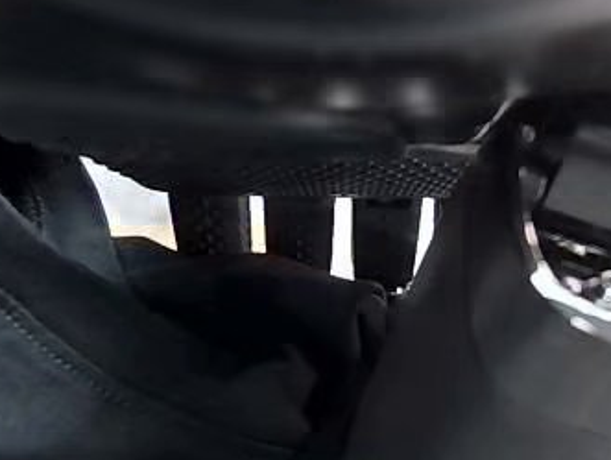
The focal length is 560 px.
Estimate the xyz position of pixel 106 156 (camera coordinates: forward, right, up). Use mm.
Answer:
(79, -26, 9)

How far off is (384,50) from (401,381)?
41 mm

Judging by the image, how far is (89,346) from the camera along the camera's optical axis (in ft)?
0.349

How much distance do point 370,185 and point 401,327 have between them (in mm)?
28

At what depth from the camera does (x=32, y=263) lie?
0.110 meters

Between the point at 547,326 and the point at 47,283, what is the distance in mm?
91

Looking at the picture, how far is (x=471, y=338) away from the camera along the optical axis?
0.201 ft

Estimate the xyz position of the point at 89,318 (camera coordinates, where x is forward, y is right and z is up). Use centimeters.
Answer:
(10.8, -4.1, -1.7)

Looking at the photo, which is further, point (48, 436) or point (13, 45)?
point (48, 436)

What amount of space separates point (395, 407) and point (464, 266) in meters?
0.022

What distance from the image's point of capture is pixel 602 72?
0.057 m

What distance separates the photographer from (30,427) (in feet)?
0.337

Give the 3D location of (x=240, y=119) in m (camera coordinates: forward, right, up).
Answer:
(0.067, -0.007, 0.012)

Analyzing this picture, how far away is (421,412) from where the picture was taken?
6.8 centimetres

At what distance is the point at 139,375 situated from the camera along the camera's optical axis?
104mm

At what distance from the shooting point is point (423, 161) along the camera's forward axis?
0.088 metres

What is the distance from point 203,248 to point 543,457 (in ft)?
0.265

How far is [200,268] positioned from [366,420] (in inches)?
2.06

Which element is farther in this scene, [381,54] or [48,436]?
[48,436]

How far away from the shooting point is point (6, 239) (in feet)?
0.366
